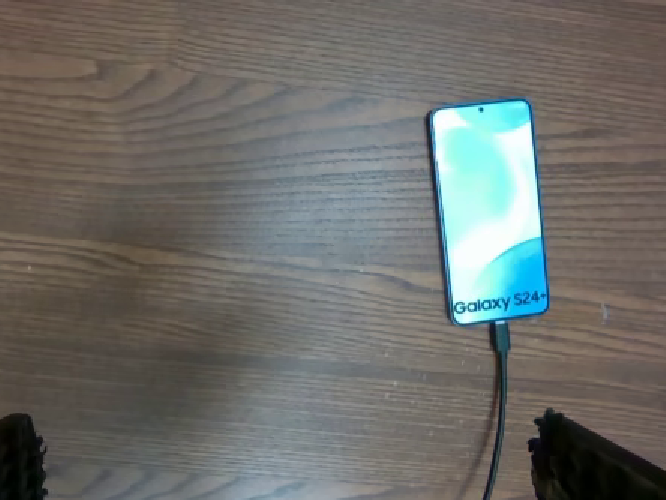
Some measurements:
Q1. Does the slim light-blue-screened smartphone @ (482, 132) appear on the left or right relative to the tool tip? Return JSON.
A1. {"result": "right"}

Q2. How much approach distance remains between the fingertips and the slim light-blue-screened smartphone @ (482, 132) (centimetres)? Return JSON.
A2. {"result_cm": 28.1}

